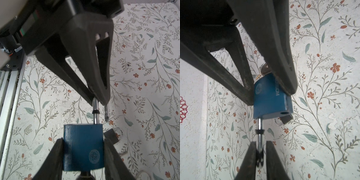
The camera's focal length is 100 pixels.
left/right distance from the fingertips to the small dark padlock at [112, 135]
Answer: 7.4 centimetres to the right.
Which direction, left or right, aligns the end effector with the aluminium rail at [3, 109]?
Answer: Left.
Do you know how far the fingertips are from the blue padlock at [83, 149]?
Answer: 0.9 centimetres.
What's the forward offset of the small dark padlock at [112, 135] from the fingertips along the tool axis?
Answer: 11.4 centimetres.
